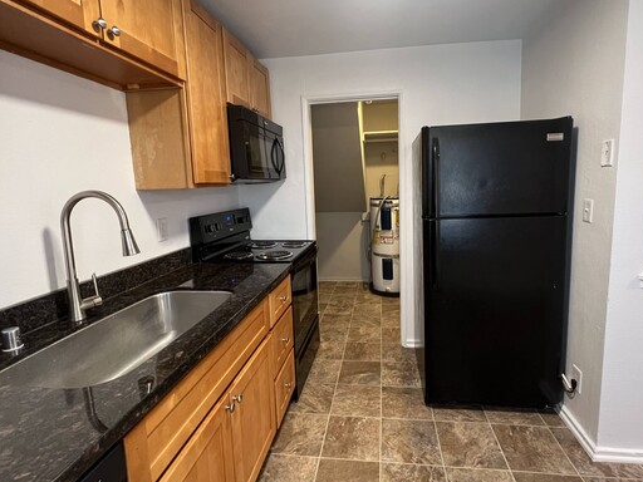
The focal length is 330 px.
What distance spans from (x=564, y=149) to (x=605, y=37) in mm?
498

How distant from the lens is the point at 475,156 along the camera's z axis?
1.63 meters

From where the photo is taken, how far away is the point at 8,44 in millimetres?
1087

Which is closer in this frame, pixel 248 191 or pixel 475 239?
pixel 475 239

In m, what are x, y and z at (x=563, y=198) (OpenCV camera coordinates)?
(1.24, -0.22, 1.58)

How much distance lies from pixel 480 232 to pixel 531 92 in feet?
3.78

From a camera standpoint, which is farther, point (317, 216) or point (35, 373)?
point (317, 216)

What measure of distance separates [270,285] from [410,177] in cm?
146

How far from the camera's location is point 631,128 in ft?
4.09

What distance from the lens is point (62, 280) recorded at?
1.29m

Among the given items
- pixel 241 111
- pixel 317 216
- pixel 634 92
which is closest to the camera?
pixel 634 92

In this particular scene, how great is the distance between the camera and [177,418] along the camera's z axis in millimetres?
919

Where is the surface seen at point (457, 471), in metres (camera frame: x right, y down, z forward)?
(0.63, 1.05, 1.52)

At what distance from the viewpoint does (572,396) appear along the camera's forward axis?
1.70m

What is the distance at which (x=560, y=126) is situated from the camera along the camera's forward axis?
1.52m

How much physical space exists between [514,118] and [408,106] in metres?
0.77

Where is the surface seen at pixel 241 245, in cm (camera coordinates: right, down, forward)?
(-59, 2, 255)

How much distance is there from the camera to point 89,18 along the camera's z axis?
1.02 meters

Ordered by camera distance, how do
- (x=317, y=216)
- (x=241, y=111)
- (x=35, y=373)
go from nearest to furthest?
(x=35, y=373)
(x=241, y=111)
(x=317, y=216)

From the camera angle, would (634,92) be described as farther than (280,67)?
No

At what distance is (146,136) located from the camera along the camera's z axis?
1.59m

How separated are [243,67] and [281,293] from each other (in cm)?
146

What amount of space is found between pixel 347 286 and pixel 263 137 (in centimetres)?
259
